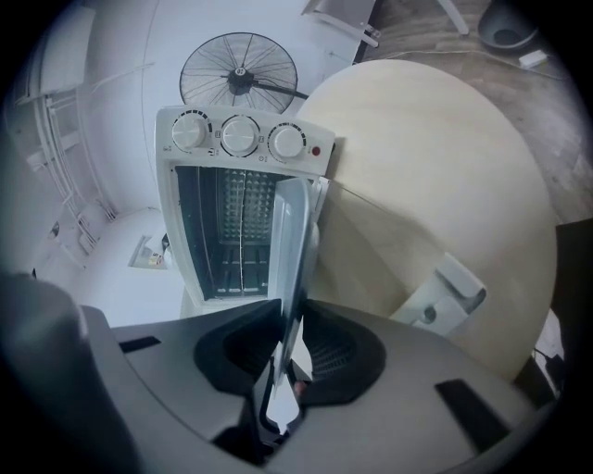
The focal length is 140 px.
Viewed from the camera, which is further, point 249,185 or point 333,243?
point 249,185

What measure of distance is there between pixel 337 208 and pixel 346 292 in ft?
0.418

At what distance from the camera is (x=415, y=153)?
99mm

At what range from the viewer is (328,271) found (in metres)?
0.232

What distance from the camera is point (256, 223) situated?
1.629 ft

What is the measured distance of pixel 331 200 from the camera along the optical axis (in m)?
0.231

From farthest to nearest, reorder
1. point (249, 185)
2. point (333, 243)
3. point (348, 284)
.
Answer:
point (249, 185), point (333, 243), point (348, 284)

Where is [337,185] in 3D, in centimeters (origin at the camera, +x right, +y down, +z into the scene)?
(7.1, -7.8, 21.5)

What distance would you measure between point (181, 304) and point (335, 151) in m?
1.510

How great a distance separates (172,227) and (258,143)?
18.2 cm

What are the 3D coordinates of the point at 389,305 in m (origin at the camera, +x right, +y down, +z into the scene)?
(0.103, 0.077, 0.124)

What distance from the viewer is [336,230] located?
0.217 metres

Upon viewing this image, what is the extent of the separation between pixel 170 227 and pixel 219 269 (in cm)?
24.7

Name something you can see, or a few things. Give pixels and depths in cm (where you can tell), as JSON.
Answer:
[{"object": "small red light", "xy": [316, 150], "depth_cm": 18.2}, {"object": "black standing fan", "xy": [238, 80]}]

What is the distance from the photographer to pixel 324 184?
0.196 m

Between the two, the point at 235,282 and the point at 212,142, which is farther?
the point at 235,282

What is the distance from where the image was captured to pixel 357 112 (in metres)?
0.163

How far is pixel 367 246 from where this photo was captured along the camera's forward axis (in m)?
0.160
